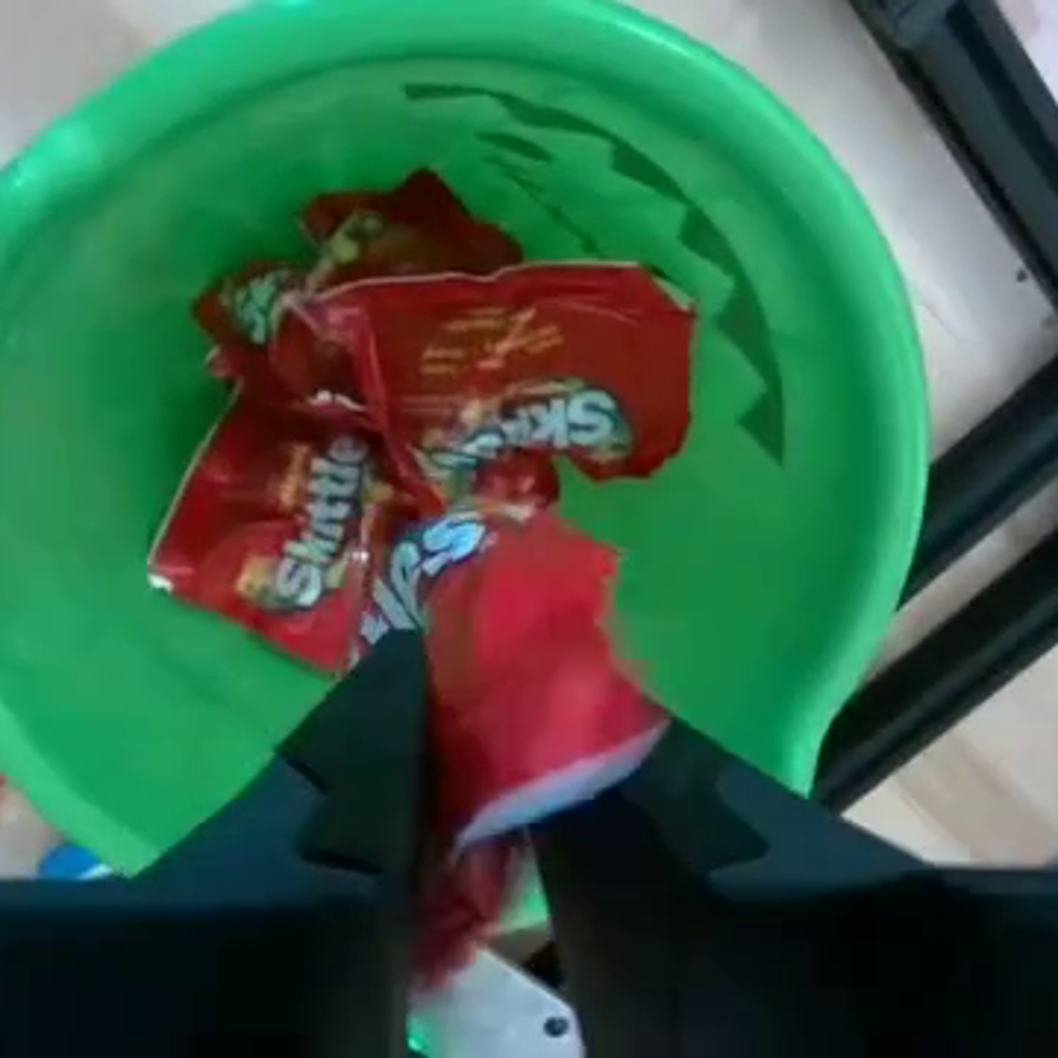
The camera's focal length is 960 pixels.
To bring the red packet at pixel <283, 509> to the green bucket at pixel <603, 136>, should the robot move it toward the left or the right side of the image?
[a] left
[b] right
[b] right
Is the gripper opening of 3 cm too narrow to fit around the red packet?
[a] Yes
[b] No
[a] Yes
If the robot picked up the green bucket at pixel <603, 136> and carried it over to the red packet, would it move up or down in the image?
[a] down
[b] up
[a] down
